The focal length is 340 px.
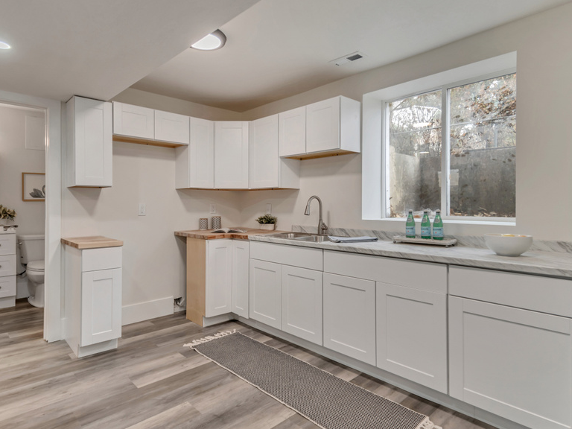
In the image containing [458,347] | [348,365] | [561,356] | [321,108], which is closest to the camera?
[561,356]

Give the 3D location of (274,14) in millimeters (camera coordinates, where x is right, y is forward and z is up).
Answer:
(-80, 2211, 1300)

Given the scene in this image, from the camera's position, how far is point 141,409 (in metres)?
2.02

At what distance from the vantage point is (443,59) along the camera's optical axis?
2720mm

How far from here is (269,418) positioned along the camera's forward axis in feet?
6.51

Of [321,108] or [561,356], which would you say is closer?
[561,356]

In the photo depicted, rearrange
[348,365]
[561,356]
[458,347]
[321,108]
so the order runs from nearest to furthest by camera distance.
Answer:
[561,356] < [458,347] < [348,365] < [321,108]

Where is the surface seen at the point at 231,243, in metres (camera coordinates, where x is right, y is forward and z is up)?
(-0.57, 3.51, -0.30)

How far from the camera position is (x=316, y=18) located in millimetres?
2277

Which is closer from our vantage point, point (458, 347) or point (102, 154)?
point (458, 347)

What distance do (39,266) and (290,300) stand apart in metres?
3.07

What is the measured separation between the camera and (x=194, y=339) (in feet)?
10.1

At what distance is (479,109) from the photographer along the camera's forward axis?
9.23ft

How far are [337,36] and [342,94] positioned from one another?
0.94 metres

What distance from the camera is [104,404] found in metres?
2.05

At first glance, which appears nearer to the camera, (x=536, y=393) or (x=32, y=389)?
(x=536, y=393)

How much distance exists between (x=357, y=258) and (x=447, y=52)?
5.69 feet

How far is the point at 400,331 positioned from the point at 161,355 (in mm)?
1838

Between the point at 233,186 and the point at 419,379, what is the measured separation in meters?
2.58

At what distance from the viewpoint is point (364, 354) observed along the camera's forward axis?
2451mm

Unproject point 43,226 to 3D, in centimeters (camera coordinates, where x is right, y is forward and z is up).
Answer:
(-333, 454, -16)

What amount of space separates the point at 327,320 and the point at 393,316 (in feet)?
1.88

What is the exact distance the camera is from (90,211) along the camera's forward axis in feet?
10.6
